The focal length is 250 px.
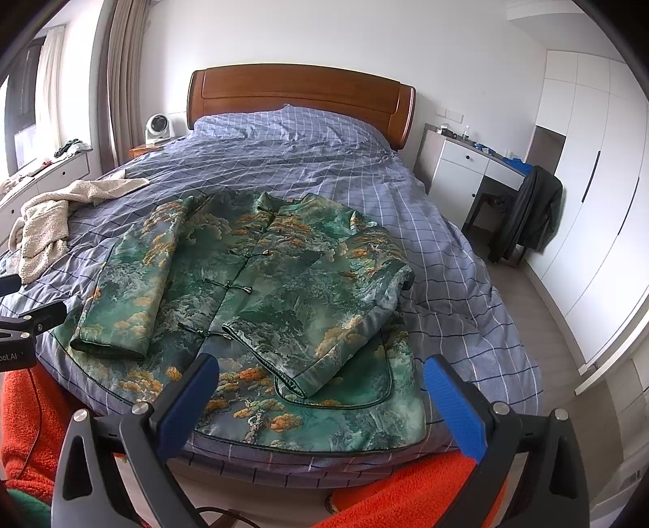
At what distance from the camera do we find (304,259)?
0.455 meters

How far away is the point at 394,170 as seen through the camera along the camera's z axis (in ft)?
3.826

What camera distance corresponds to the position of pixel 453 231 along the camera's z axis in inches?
27.13

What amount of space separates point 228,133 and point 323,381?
165.4cm

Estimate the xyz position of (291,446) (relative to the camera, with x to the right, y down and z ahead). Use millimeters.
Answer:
(-29, 167, 212)

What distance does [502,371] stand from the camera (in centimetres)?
30.6

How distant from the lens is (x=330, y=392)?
0.265 metres

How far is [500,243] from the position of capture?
1550 millimetres

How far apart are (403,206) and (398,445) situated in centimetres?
71.7

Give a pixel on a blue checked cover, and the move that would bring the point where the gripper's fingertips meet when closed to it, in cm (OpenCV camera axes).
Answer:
[446, 252], offset (31.8, -11.0, 44.1)

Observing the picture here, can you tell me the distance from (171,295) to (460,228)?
6.788 feet

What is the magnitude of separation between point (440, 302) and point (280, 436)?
14.84 inches

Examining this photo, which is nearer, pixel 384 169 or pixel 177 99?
pixel 384 169

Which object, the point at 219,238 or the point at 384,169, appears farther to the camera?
the point at 384,169

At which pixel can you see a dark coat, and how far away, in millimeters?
(527, 215), 1319 millimeters

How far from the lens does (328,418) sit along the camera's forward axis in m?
0.241

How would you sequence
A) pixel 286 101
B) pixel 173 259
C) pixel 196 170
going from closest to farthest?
pixel 173 259 < pixel 196 170 < pixel 286 101

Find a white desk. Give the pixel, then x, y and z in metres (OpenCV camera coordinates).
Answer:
(467, 171), at (1.077, -0.807, 1.470)

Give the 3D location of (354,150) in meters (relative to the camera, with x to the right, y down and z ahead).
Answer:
(0.205, -0.773, 1.325)

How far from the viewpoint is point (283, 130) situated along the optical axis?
53.80 inches
